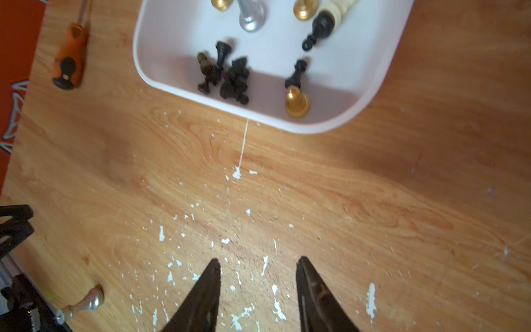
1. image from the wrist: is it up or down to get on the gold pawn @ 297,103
Up.
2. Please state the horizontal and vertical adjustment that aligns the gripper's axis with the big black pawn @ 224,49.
Left by 0.044 m; up by 0.101 m.
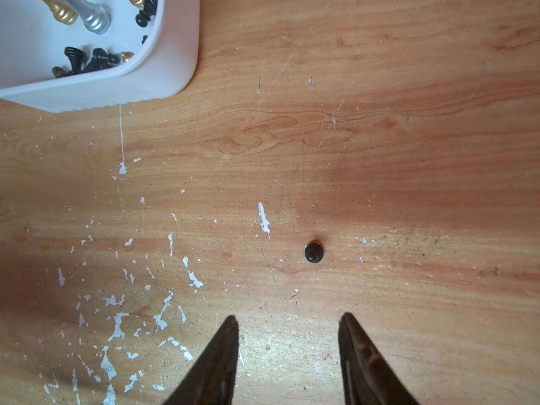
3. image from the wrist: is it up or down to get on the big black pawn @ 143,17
Up.
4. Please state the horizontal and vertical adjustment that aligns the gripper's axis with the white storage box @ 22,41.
Left by 0.330 m; up by 0.123 m.
